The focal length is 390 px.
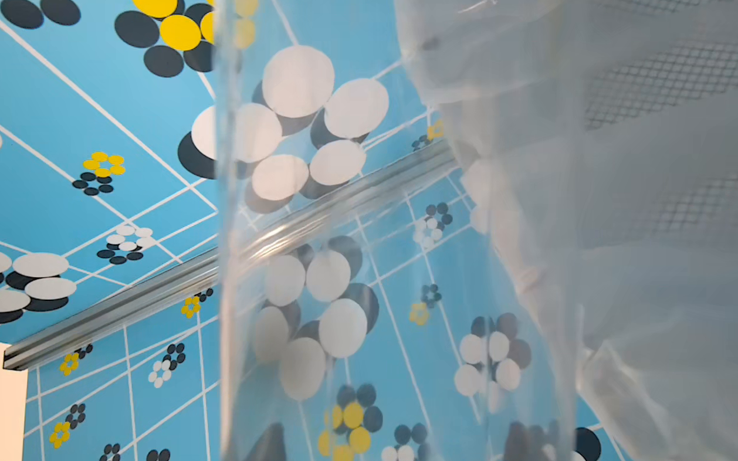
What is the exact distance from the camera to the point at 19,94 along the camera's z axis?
373 millimetres

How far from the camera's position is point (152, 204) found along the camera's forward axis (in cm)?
53.6

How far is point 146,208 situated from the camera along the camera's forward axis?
1.762 ft

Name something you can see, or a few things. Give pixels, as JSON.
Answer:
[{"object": "clear jar", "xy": [390, 256]}]

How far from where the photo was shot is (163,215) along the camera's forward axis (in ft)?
1.83

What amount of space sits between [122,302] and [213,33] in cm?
46.2

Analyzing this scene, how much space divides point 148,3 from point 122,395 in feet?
1.69

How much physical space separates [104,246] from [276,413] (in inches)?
18.90

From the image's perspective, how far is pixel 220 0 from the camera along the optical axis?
367mm

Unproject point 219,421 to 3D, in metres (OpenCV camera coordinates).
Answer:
(-0.200, 0.239, 0.542)

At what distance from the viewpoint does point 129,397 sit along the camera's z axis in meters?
0.60

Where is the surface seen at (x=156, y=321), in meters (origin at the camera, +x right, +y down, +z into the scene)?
(-0.335, 0.133, 0.641)

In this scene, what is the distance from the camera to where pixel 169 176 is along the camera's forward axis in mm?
508

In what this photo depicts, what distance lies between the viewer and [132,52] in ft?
1.24
